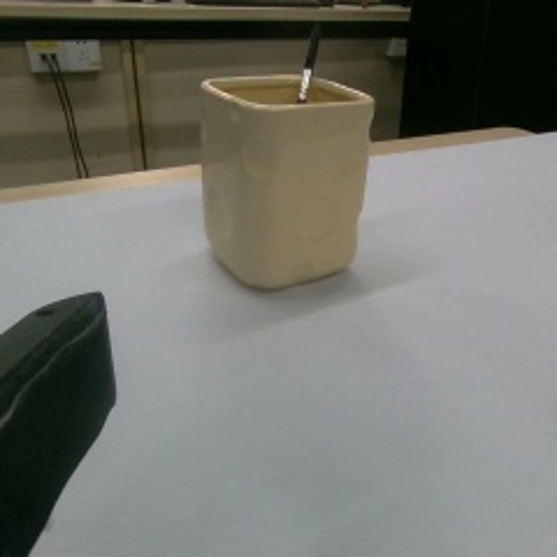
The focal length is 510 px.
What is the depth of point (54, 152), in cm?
135.9
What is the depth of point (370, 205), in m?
0.43
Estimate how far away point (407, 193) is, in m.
0.46
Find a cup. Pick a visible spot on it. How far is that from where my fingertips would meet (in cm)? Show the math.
Where the fingertips would meet: at (338, 312), depth ≈ 11.4 cm
Cup: at (288, 177), depth ≈ 26.2 cm
Ahead = object depth - fingertip depth = 26.2 - 11.4 = 14.8 cm
Right of the fingertips ≈ -1.3 cm
Down from the fingertips ≈ -6.0 cm
Straight-line distance = √(ahead² + right² + down²) = √(14.8² + (-1.3)² + (-6.0)²) = 16.0 cm
